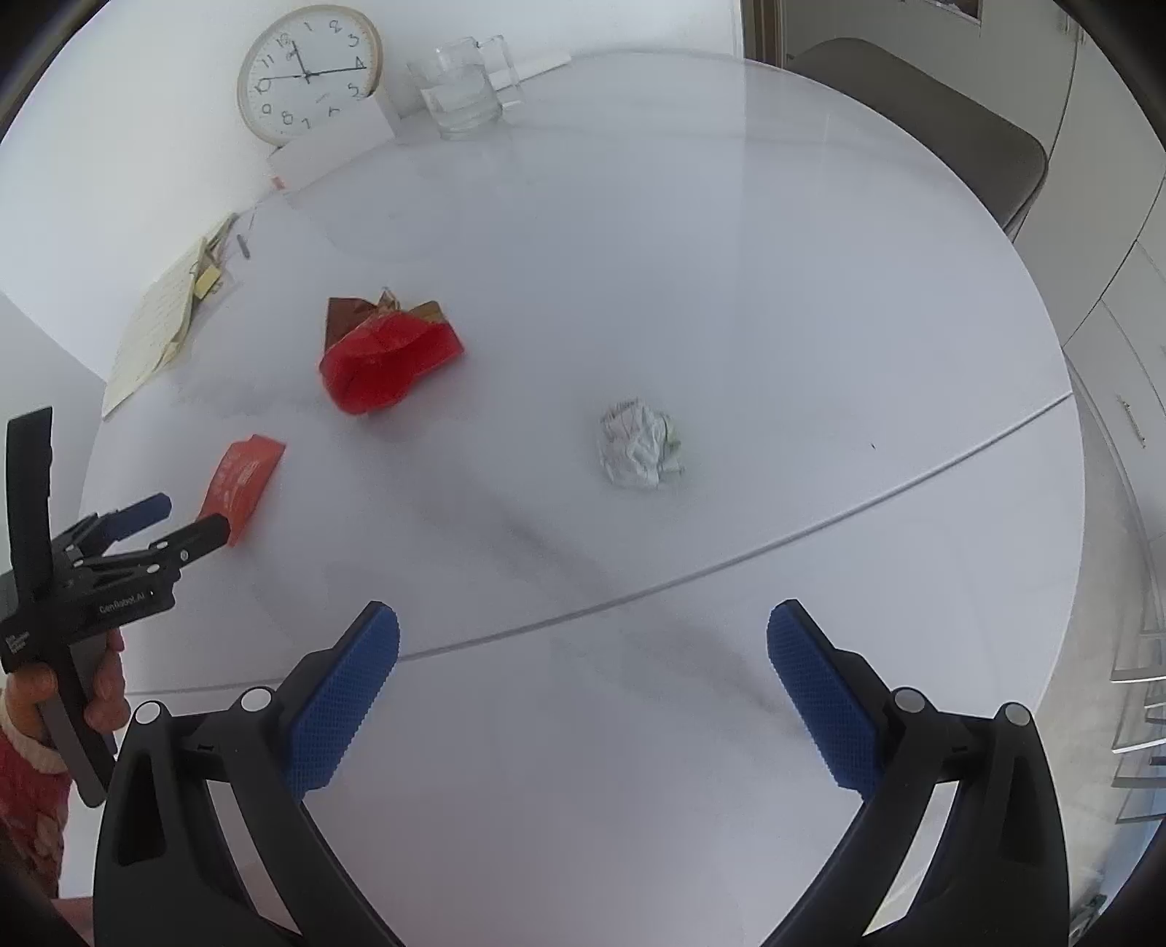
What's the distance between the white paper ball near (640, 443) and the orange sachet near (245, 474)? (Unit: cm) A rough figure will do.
26 cm
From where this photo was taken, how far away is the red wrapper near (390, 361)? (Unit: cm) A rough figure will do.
24 cm
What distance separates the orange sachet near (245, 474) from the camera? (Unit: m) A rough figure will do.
0.24 m
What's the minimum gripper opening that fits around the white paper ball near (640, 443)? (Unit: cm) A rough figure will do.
4 cm
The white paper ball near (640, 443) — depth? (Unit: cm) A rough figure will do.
19 cm
